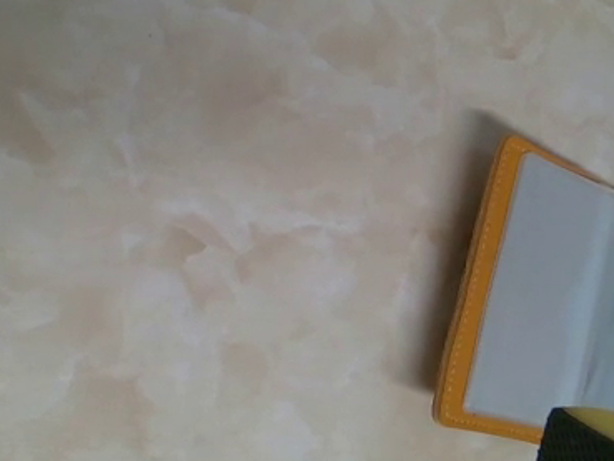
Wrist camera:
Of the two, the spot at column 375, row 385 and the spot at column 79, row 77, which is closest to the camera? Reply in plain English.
Of the spot at column 375, row 385 and the spot at column 79, row 77, nearest the camera position is the spot at column 79, row 77.

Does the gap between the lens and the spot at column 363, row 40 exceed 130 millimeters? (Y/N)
Y

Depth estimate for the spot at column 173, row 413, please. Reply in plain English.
The camera is separated from the spot at column 173, row 413 by 206 millimeters.

